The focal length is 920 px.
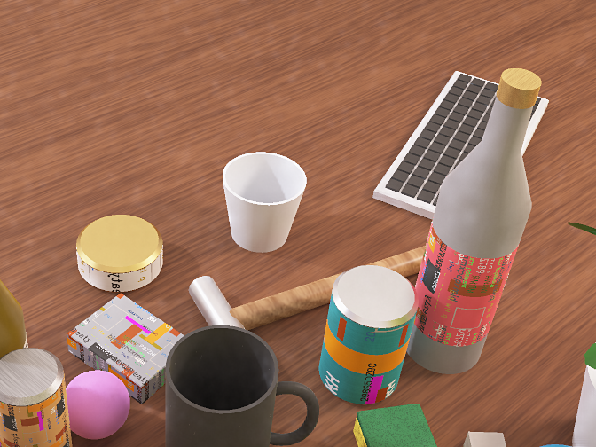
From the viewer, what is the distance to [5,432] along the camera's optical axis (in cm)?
65.9

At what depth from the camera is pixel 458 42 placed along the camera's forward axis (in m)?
1.337

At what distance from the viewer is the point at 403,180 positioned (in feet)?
3.450

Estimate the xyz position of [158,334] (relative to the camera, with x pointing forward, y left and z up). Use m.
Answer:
(0.831, 0.127, -0.101)

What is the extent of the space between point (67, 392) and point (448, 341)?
0.338 meters

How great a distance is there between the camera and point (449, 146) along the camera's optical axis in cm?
111.2

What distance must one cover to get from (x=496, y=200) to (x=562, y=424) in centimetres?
23.6

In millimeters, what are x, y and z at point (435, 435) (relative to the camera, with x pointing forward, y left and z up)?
(810, -121, -186)

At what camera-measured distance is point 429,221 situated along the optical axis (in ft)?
3.373

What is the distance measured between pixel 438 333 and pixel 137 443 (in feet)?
0.930

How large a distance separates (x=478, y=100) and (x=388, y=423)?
0.551 m

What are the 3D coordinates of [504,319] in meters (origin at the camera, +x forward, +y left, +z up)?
(0.924, -0.207, -0.096)

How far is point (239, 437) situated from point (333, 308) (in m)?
0.146

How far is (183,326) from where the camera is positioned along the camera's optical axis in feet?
2.871

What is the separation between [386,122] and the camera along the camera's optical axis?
1.165 meters

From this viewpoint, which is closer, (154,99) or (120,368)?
(120,368)

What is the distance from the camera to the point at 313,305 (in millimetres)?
895

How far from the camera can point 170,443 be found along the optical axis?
28.46 inches

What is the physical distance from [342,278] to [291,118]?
0.410 metres
